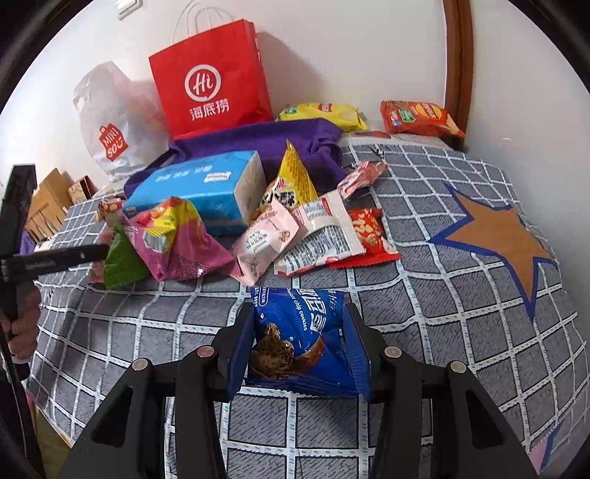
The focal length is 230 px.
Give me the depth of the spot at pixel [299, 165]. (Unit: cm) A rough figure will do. 20 centimetres.
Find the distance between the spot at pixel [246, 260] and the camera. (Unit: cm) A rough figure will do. The camera is 17 centimetres from the spot at pixel [246, 260].
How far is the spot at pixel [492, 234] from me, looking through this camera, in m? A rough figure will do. Somewhere near 0.17 metres.
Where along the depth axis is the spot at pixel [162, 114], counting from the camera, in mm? Depth: 414 millimetres.
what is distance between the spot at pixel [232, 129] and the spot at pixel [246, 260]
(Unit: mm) Approximately 361 millimetres.
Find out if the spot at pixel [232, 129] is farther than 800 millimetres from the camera no
